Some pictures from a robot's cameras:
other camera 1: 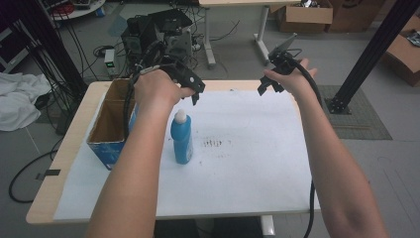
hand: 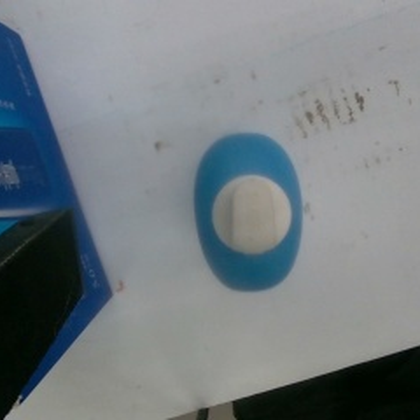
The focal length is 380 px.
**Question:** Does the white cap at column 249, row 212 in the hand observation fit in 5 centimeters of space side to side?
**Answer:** Yes

